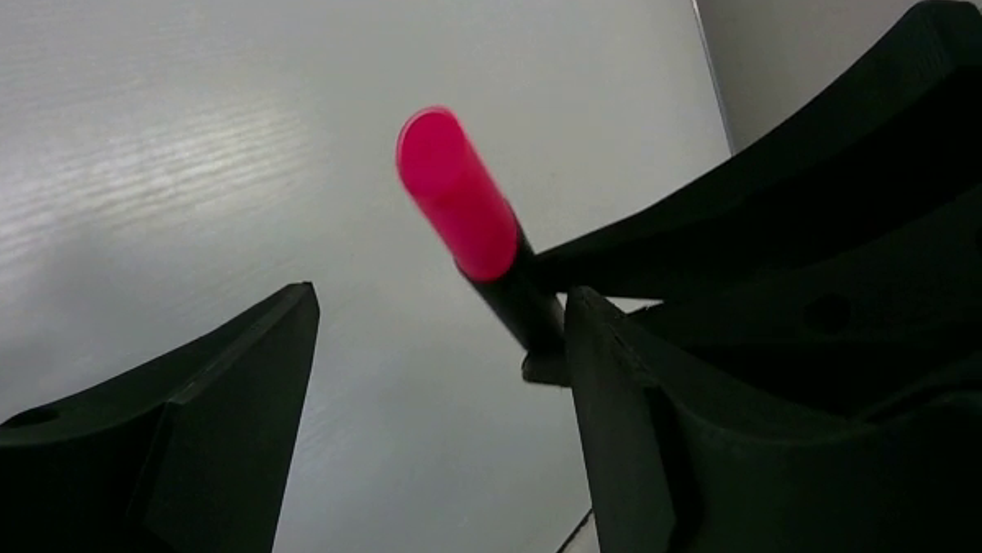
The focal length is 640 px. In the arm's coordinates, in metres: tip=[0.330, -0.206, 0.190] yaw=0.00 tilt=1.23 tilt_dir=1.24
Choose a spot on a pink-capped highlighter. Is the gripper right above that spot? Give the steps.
Pink-capped highlighter: pixel (445, 176)
Spot straight below the gripper: (165, 333)
Gap right in the image ≈ -0.013 m, ignoring height (the point only appears right of the landing spot because of the viewpoint)
Gap up in the image ≈ 0.023 m
Image right, in the arm's axes = (cos(yaw), sin(yaw)) = (cos(0.00), sin(0.00)) = (1.000, 0.000)
Image up, in the arm's axes = (-sin(yaw), cos(yaw)) = (0.000, 1.000)
Move = gap right × image right + gap up × image up = -0.013 × (1.000, 0.000) + 0.023 × (0.000, 1.000) = (-0.013, 0.023) m
New position = tip + move = (0.330, -0.206) + (-0.013, 0.023) = (0.317, -0.183) m
Distance to move = √((-0.013)² + 0.023²) = 0.026 m
Lined up (within 0.02 m)? 0.026 ≥ 0.02, so no
